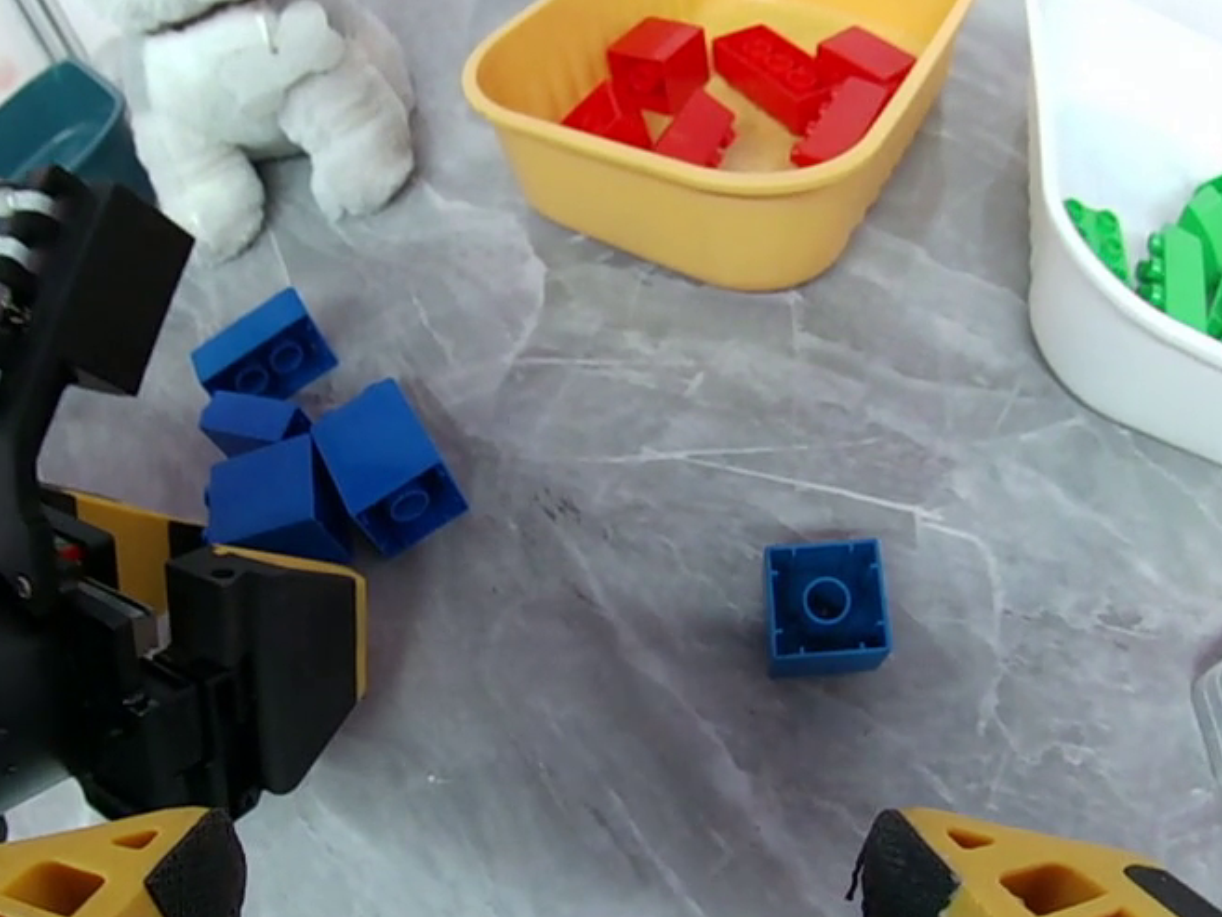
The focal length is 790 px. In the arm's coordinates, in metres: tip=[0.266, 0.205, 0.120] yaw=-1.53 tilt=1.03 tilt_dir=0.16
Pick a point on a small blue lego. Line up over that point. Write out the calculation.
Small blue lego: at (826, 588)
Where the gripper would land: (638, 878)
Gap right in the image ≈ 0.055 m
Gap up in the image ≈ 0.071 m
Image right, in the arm's axes = (cos(yaw), sin(yaw)) = (cos(-1.53), sin(-1.53)) = (0.041, -0.999)
Image up, in the arm's axes = (-sin(yaw), cos(yaw)) = (0.999, 0.041)
Move = gap right × image right + gap up × image up = 0.055 × (0.041, -0.999) + 0.071 × (0.999, 0.041) = (0.073, -0.052) m
New position = tip + move = (0.266, 0.205) + (0.073, -0.052) = (0.339, 0.153) m
Distance to move = √(0.073² + (-0.052)²) = 0.090 m
Already lined up (within 0.02 m)? 0.090 ≥ 0.02, so no
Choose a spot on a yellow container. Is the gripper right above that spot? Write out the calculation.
Yellow container: at (759, 224)
Where the gripper would land: (638, 878)
Gap right in the image ≈ 0.053 m
Gap up in the image ≈ 0.179 m
Image right, in the arm's axes = (cos(yaw), sin(yaw)) = (cos(-1.53), sin(-1.53)) = (0.041, -0.999)
Image up, in the arm's axes = (-sin(yaw), cos(yaw)) = (0.999, 0.041)
Move = gap right × image right + gap up × image up = 0.053 × (0.041, -0.999) + 0.179 × (0.999, 0.041) = (0.181, -0.046) m
New position = tip + move = (0.266, 0.205) + (0.181, -0.046) = (0.447, 0.159) m
Distance to move = √(0.181² + (-0.046)²) = 0.187 m
Lined up (within 0.02 m)? 0.187 ≥ 0.02, so no
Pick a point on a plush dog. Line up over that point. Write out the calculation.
Plush dog: at (257, 62)
Where the gripper would land: (638, 878)
Gap right in the image ≈ -0.124 m
Gap up in the image ≈ 0.277 m
Image right, in the arm's axes = (cos(yaw), sin(yaw)) = (cos(-1.53), sin(-1.53)) = (0.041, -0.999)
Image up, in the arm's axes = (-sin(yaw), cos(yaw)) = (0.999, 0.041)
Move = gap right × image right + gap up × image up = -0.124 × (0.041, -0.999) + 0.277 × (0.999, 0.041) = (0.272, 0.135) m
New position = tip + move = (0.266, 0.205) + (0.272, 0.135) = (0.538, 0.340) m
Distance to move = √(0.272² + 0.135²) = 0.304 m
Already lined up (within 0.02 m)? 0.304 ≥ 0.02, so no
